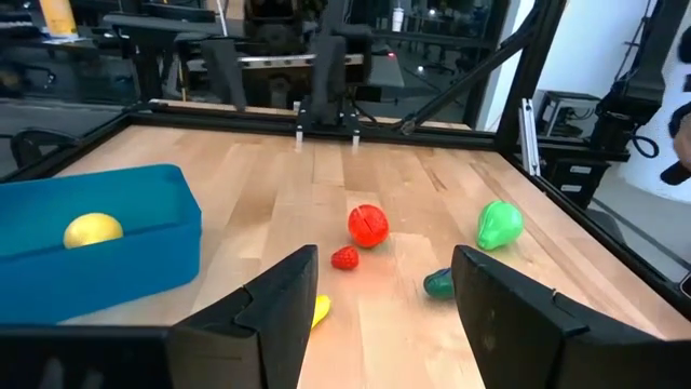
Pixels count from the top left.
(1) Relative to my fingertips, how far to the side is the yellow fruit at column 94, row 228? Measure in centimeters. No need to be exact. Count left as positive.
Solution: +24
(2) I need the approach-axis distance from the fingertips to the yellow fruit at column 94, row 228. Measure in centimeters. No need to be exact.
Solution: 18
